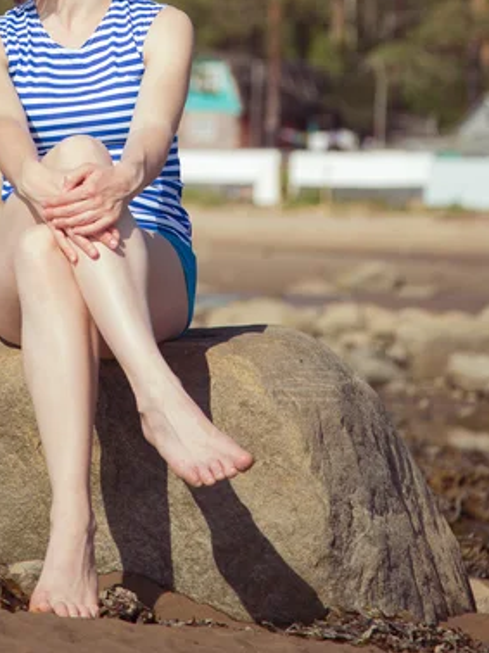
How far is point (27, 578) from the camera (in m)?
3.346
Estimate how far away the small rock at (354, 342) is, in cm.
1011.7
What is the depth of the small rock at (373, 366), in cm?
869.5
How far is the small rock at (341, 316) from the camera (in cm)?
1080.5
